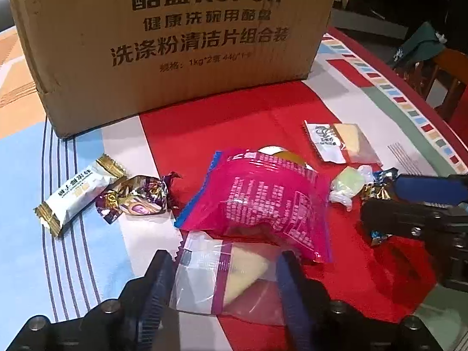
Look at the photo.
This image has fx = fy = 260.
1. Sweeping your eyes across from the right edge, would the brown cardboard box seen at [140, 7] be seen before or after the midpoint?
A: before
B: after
B
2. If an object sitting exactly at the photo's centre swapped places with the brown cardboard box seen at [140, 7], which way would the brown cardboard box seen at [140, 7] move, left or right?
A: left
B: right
B
